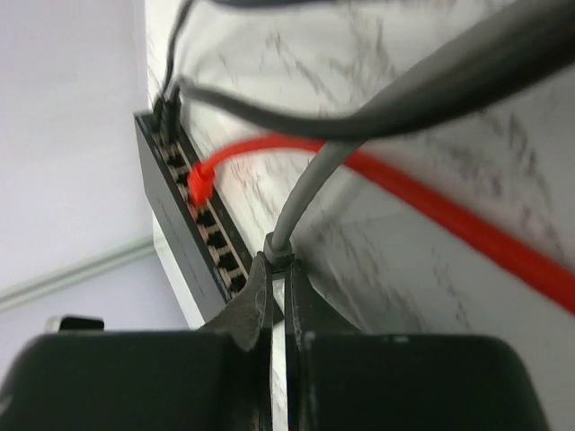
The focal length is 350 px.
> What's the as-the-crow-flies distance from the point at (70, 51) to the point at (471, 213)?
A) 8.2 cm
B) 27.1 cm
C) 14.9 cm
B
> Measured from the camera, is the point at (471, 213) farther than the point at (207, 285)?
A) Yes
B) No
B
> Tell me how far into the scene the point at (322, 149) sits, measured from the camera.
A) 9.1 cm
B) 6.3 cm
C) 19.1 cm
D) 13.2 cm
A
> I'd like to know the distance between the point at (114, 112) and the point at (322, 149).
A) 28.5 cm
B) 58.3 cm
A
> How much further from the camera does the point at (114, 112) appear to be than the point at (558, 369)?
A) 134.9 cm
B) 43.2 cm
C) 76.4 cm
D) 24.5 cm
D
